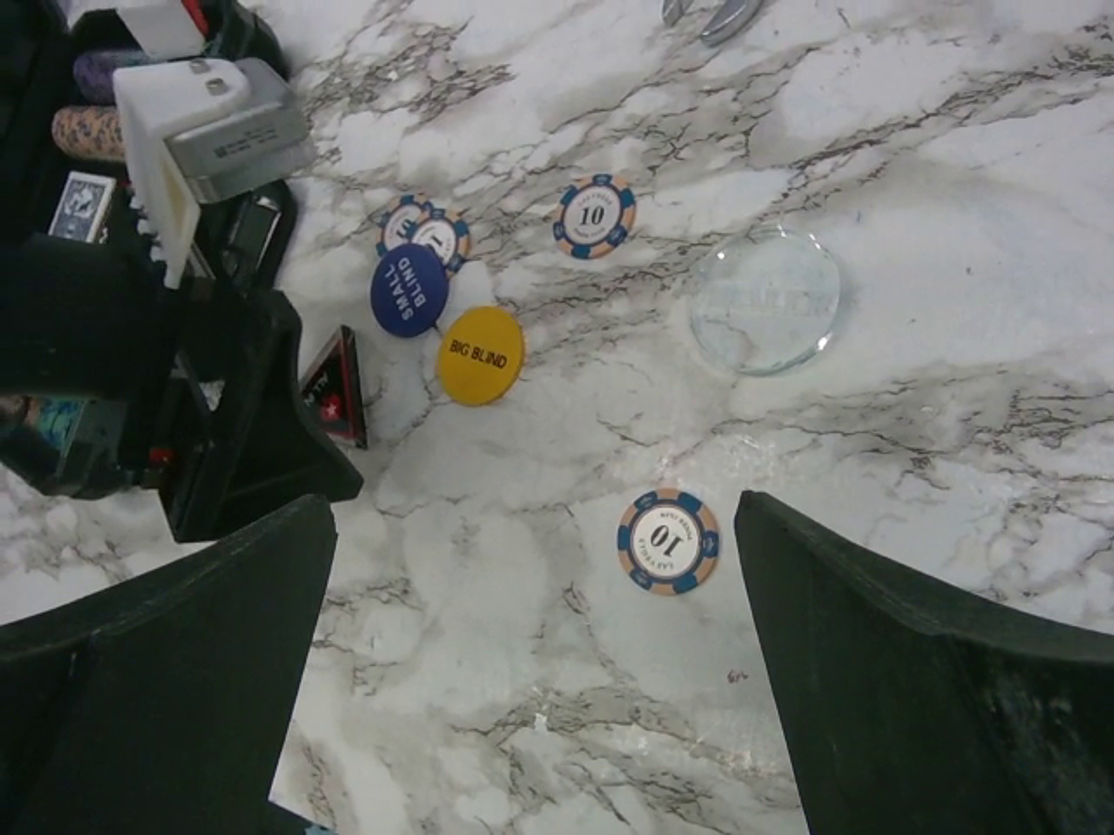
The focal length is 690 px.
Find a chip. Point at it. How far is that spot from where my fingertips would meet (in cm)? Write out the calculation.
Where the fingertips would meet: at (533, 511), depth ~ 14.9 cm
Chip: at (667, 531), depth ~ 26.0 cm
Forward = object depth - fingertip depth = 26.0 - 14.9 = 11.1 cm
Right of the fingertips ~ 4.6 cm
Down from the fingertips ~ 2.2 cm
Distance = sqrt(forward**2 + right**2 + down**2) = sqrt(11.1**2 + 4.6**2 + 2.2**2) = 12.2 cm
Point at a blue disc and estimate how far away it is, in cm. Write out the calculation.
Location: (411, 279)
Edge pixels: (409, 244), (409, 336)
Span in the image = 336 - 244 = 92 px
Real span ~ 4.7 cm
Depth = focal length * real span / span in the image = 690 * 4.7 / 92 = 35.2 cm
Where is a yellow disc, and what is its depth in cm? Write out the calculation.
Location: (481, 355)
Edge pixels: (446, 391), (516, 321)
Span in the image = sqrt((516 - 446)**2 + (391 - 321)**2) = 99 px
Real span ~ 4.8 cm
Depth = focal length * real span / span in the image = 690 * 4.8 / 99 = 33.5 cm
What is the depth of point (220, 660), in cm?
10.1
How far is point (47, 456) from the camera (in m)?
0.418
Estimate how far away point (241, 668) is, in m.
0.107
